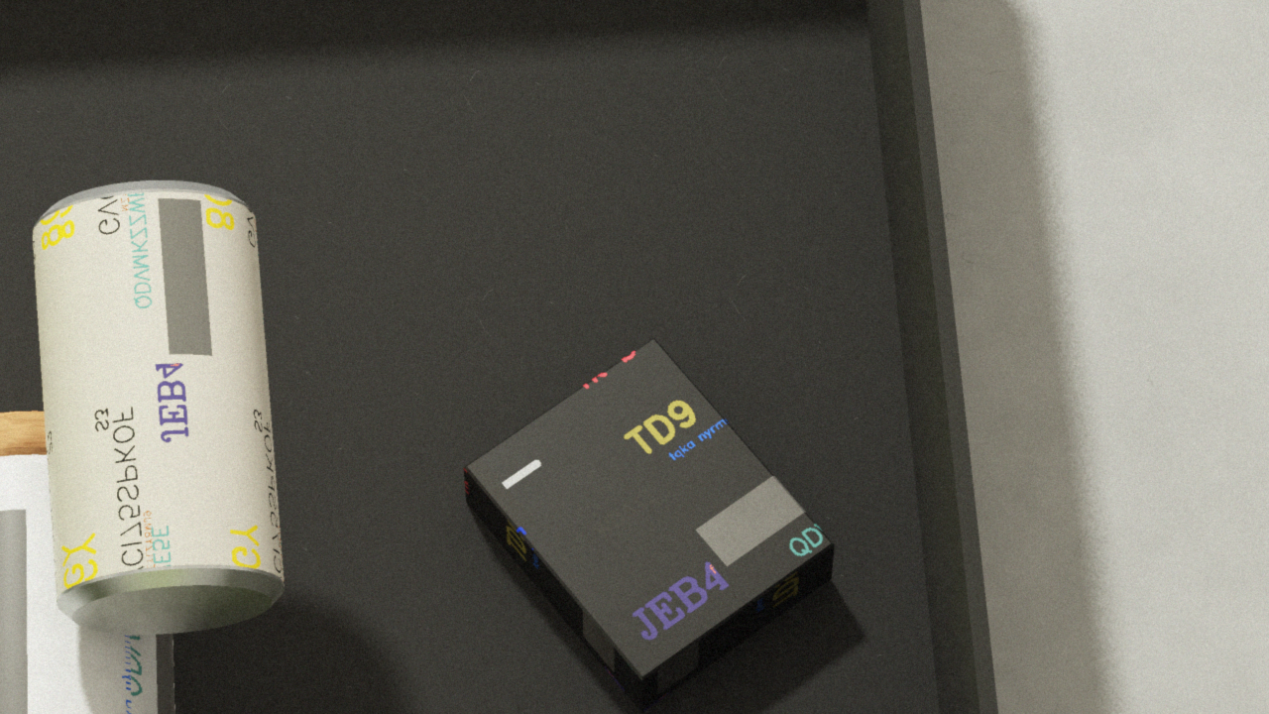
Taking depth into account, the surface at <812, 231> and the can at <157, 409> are 0.28 meters apart.
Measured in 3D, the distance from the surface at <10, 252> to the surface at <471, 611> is 0.20 meters.
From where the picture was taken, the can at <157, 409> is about 1.36 meters away.
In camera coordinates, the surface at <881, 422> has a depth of 1.52 meters.
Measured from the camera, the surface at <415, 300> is 1.54 meters away.
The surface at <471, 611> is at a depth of 1.49 meters.
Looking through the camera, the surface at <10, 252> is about 1.54 meters away.
